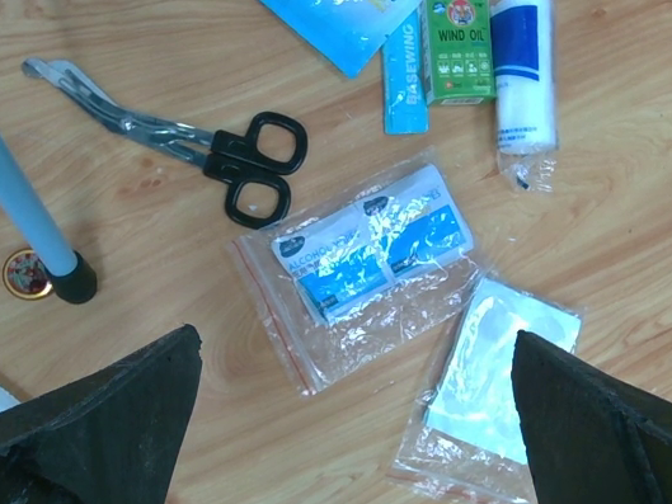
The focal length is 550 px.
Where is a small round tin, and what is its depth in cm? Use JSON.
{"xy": [28, 283], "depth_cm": 26.7}
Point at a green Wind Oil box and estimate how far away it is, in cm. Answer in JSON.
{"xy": [454, 14], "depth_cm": 29.3}
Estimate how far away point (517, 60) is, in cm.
27.8
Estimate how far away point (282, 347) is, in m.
0.29
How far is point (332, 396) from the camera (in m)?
0.30
